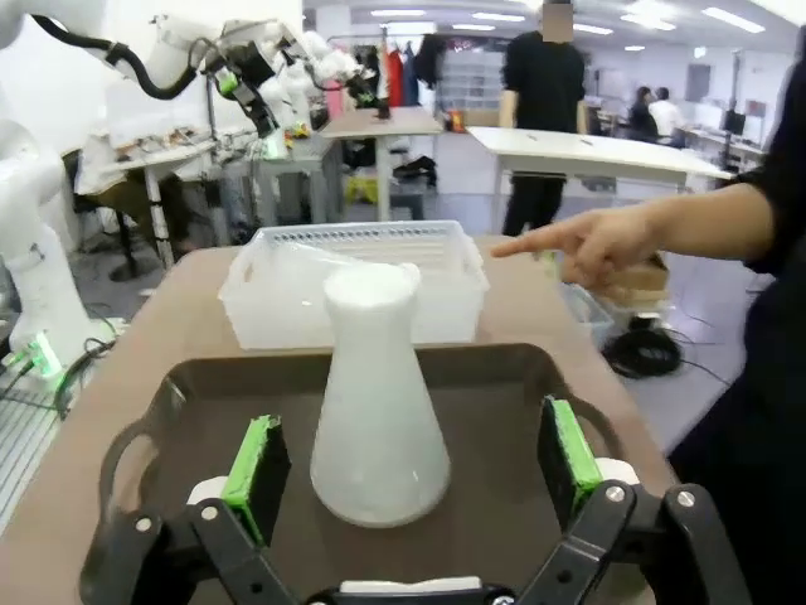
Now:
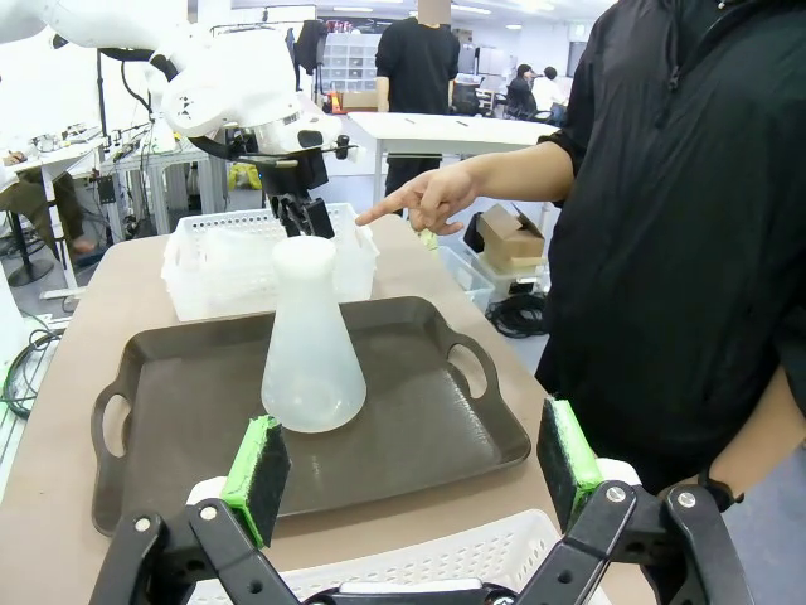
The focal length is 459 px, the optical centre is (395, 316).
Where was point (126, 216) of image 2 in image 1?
[238, 221]
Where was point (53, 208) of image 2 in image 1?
[157, 209]
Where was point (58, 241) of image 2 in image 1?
[161, 241]
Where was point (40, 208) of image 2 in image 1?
[144, 208]
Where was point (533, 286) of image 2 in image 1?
[653, 322]
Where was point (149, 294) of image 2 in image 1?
[220, 311]
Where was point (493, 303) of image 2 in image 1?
[610, 337]
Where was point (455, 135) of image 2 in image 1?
[580, 154]
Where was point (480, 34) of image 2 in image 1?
[599, 56]
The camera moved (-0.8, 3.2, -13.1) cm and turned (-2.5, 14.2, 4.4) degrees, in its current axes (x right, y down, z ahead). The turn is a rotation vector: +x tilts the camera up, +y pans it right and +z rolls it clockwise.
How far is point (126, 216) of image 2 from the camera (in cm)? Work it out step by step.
Match in image 1: (238, 221)
Lens distortion: too large to triangulate
Estimated depth: about 265.6 cm
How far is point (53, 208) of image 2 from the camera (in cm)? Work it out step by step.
Match in image 1: (157, 209)
Lens distortion: too large to triangulate
Estimated depth: about 201.8 cm
